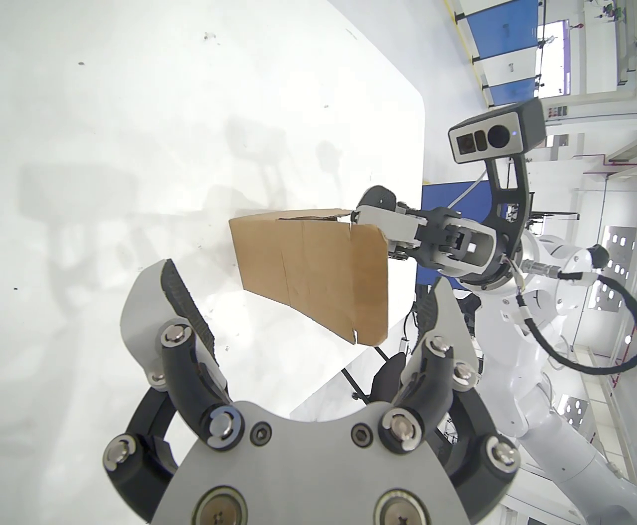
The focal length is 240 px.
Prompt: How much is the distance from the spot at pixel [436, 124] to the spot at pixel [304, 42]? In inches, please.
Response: approx. 127.4 inches

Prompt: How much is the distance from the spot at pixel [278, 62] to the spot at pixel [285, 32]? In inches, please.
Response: approx. 1.6 inches

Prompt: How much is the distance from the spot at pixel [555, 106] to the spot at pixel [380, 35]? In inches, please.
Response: approx. 199.9 inches

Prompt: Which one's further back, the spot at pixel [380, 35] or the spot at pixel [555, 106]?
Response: the spot at pixel [555, 106]

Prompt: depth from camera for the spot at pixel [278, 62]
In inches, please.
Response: approx. 10.4 inches

